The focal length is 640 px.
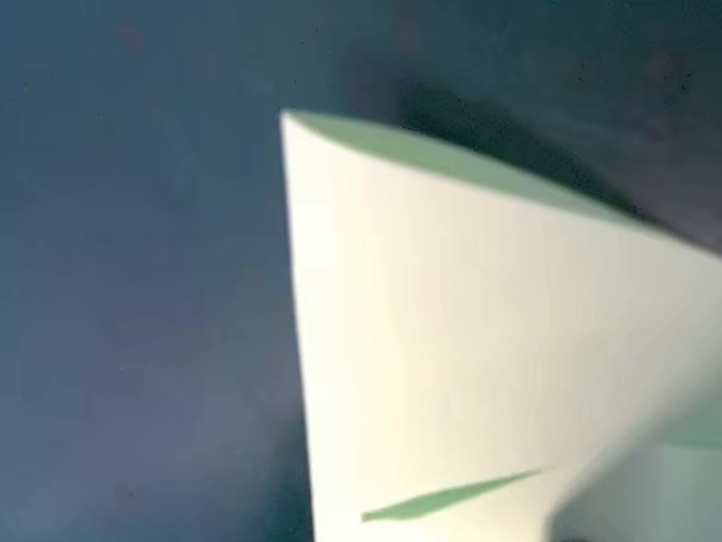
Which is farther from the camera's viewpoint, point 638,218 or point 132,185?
point 132,185

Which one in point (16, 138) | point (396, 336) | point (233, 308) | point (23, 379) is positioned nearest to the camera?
point (396, 336)

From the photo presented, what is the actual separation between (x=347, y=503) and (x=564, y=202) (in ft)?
0.265

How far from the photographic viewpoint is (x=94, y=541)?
26.8 centimetres

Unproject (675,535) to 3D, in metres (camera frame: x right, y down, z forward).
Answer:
(0.039, 0.032, 0.076)

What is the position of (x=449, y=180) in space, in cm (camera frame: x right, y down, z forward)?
(1.2, -1.1, 8.2)

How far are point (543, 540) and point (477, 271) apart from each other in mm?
41

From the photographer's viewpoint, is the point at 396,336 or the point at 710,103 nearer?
the point at 710,103

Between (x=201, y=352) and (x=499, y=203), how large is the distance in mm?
91

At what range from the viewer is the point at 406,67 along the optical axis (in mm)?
82

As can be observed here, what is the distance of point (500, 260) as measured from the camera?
81mm

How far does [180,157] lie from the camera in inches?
4.98

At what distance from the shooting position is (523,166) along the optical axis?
74 millimetres

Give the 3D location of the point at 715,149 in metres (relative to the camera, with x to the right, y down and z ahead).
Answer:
(0.035, -0.011, 0.056)

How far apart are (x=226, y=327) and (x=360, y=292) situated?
0.147 feet

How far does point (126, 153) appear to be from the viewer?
140 mm

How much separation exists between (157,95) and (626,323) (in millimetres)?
91

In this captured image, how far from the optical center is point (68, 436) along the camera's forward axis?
0.239 meters

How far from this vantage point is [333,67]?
9.1 centimetres

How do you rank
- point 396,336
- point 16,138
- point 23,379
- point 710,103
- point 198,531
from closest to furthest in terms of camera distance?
1. point 710,103
2. point 396,336
3. point 16,138
4. point 198,531
5. point 23,379

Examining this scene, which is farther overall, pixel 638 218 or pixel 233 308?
pixel 233 308

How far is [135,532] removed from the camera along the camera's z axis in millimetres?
232
